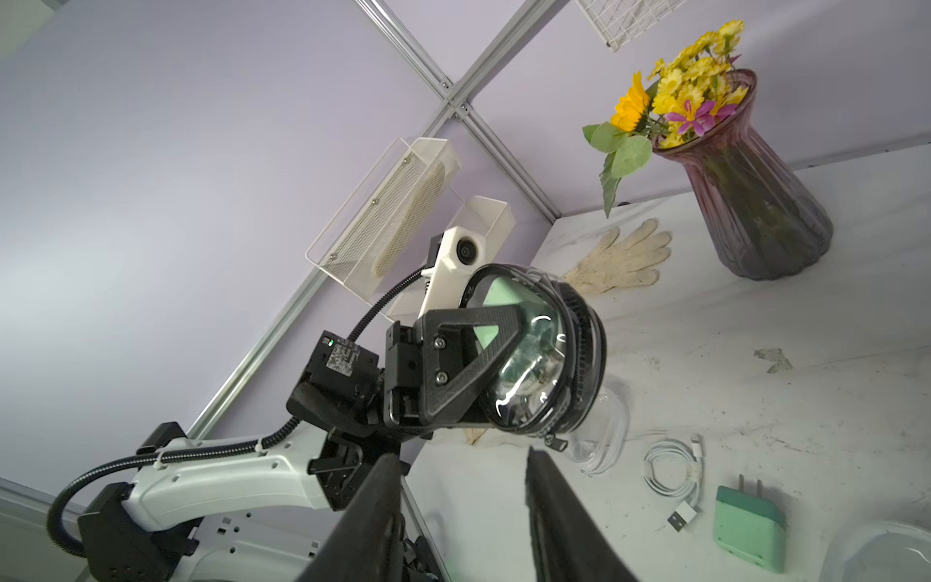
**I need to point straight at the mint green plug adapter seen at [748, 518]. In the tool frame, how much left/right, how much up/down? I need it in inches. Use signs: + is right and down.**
9, 8

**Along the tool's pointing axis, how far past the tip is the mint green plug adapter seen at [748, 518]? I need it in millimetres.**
103

